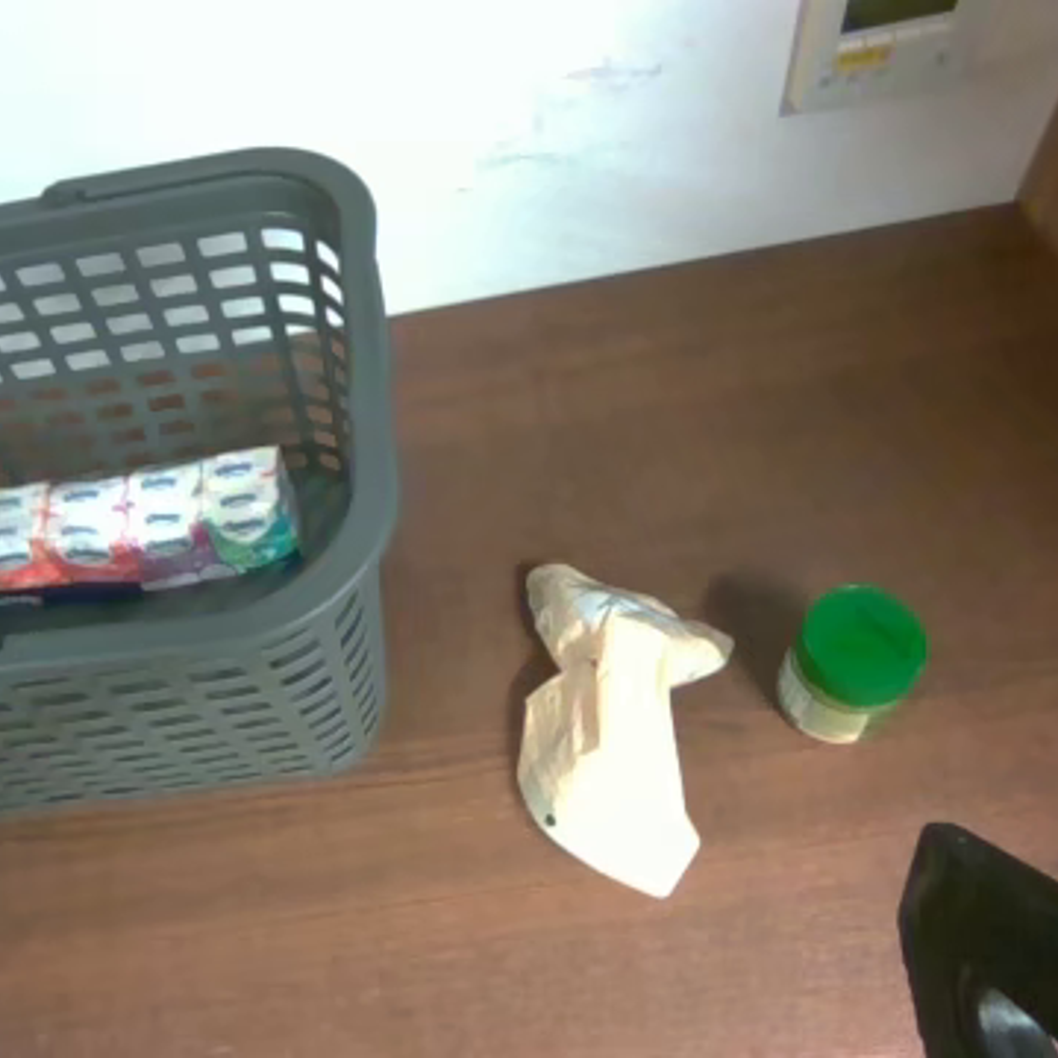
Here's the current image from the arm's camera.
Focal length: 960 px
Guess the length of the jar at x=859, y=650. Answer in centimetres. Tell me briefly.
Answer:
Probably 9.4 centimetres.
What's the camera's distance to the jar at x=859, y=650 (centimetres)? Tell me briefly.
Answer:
52.3 centimetres or so.
